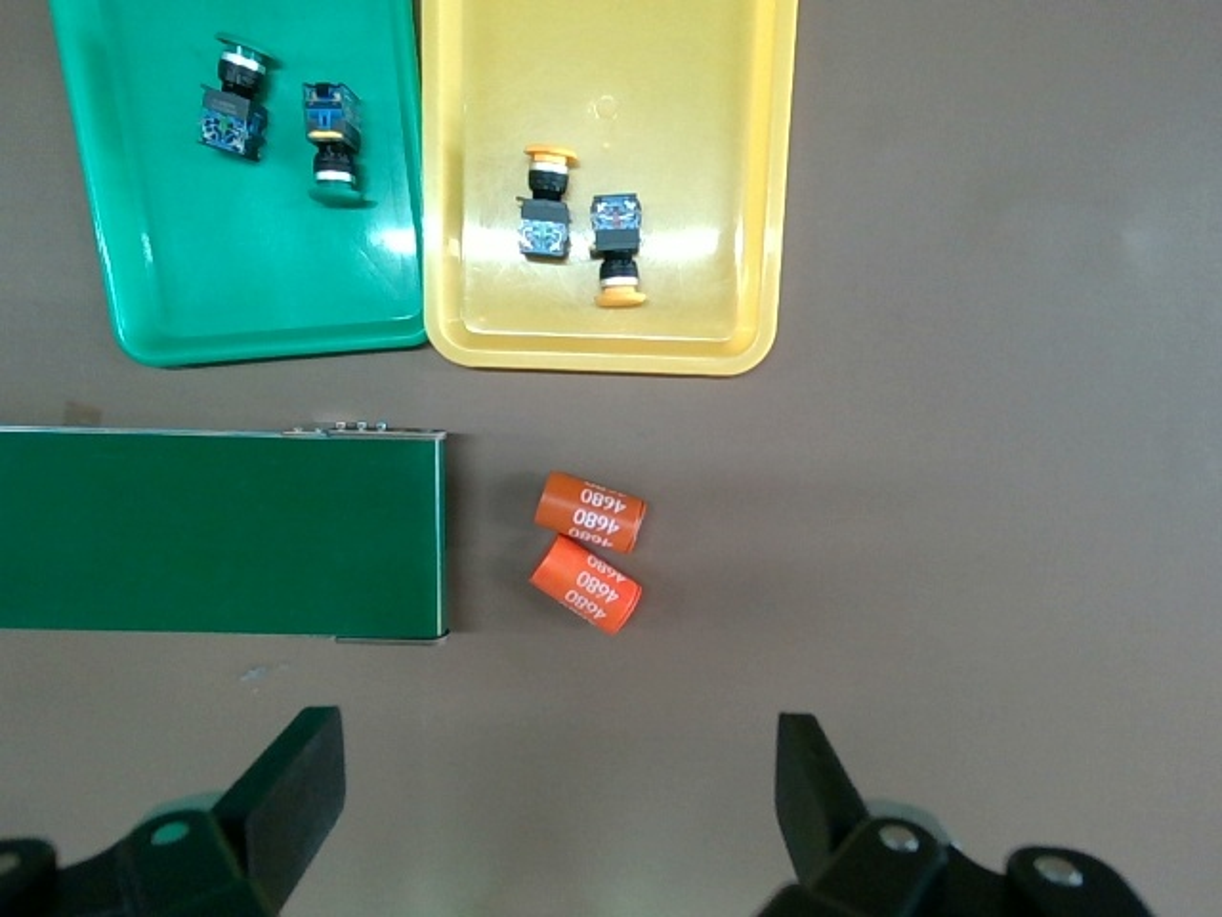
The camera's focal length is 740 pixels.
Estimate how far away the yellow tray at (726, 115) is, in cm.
54.3
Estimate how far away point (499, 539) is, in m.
0.613
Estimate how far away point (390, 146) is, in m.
0.558
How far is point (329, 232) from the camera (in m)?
0.570
